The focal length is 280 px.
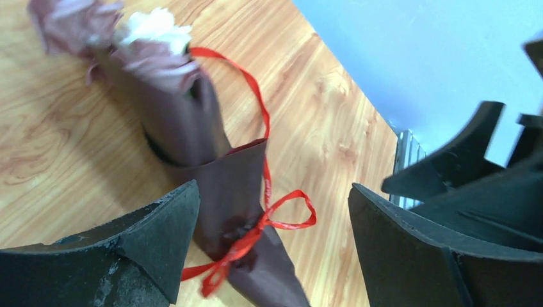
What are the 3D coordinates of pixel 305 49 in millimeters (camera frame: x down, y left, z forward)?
(-163, -45, 421)

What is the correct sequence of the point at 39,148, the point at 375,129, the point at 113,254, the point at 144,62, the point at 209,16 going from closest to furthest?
the point at 113,254, the point at 144,62, the point at 39,148, the point at 209,16, the point at 375,129

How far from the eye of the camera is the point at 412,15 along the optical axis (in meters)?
0.447

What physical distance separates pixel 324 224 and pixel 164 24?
0.259 metres

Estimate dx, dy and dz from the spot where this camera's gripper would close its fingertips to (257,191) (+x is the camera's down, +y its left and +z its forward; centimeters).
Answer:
(0.9, 1.3, 5.8)

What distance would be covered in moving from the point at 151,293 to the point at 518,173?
7.73 inches

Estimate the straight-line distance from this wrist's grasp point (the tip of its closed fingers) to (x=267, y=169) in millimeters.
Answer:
134

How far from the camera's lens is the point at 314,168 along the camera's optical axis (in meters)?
0.348

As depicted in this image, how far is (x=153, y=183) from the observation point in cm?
21.5

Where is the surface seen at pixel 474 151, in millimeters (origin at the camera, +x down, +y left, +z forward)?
(-4, -170, 236)

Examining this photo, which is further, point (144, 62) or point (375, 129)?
point (375, 129)

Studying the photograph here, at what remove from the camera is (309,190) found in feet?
1.083

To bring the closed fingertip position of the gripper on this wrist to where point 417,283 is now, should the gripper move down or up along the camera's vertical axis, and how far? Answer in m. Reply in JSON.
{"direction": "down", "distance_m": 0.019}

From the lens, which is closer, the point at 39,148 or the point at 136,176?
the point at 39,148

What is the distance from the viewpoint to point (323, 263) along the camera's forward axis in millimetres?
308

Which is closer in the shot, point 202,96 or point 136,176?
point 202,96

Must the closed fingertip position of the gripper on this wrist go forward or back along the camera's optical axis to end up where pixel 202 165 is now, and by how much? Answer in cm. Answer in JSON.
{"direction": "forward", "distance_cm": 2.1}

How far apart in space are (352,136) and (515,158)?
22.8 centimetres

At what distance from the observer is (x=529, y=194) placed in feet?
0.512

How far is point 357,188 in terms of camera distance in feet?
0.443

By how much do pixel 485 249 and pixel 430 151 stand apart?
628 millimetres

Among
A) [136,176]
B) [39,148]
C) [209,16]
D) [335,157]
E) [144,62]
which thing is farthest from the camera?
[335,157]

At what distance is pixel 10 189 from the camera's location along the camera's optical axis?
0.160 m

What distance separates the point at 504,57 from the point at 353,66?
0.240 m

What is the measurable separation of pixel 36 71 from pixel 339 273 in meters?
0.332

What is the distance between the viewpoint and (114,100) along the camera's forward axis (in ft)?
0.702

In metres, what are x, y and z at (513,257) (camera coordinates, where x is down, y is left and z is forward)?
(0.020, -0.047, 0.054)
